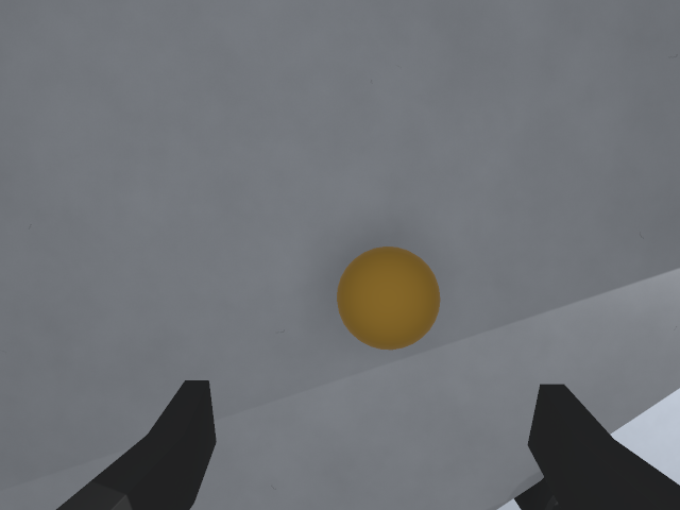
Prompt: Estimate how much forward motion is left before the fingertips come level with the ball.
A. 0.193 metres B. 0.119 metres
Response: B.

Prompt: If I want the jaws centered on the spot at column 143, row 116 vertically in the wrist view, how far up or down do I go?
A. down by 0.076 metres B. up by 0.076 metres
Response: B.

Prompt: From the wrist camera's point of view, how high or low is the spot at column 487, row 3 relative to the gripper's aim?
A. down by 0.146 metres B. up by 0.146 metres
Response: B.

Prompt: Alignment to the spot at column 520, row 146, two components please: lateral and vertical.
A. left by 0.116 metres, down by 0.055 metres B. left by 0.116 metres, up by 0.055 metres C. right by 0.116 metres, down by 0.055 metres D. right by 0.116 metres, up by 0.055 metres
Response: D.

